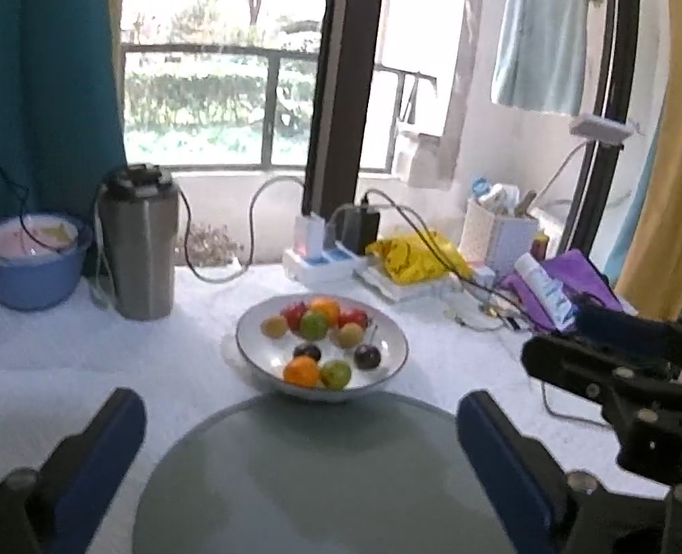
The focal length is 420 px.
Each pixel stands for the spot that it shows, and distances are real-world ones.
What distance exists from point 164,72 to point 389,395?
1853mm

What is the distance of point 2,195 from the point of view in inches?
17.14

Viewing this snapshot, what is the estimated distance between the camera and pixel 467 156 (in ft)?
7.716

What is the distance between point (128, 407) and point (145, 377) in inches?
11.59

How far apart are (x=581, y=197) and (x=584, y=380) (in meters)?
1.119

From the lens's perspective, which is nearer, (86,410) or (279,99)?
(86,410)

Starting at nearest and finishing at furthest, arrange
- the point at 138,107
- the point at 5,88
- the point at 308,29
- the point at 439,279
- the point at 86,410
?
the point at 86,410 < the point at 5,88 < the point at 439,279 < the point at 138,107 < the point at 308,29

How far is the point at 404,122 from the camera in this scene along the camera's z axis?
2.256 meters

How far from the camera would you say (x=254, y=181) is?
6.477 ft

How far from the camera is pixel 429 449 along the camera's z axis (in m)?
0.336

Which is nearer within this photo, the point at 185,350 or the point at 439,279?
the point at 185,350

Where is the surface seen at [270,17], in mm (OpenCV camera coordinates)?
(-309, -1270, 1722)

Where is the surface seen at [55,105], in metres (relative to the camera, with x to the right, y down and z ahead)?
(-0.325, -0.204, 0.367)

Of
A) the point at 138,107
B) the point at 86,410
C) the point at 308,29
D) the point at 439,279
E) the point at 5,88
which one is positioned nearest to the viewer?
the point at 86,410

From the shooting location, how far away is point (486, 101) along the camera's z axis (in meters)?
2.137

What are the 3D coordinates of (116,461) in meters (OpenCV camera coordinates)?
(-0.057, 0.048, 0.089)

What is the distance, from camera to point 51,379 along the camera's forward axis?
1.035 ft

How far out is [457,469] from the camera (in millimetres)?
319

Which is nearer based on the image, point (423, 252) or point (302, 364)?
point (302, 364)

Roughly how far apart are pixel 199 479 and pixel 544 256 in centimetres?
65.0

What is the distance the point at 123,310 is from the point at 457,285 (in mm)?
467

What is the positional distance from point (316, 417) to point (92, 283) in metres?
0.352

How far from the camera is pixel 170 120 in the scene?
176.4 cm
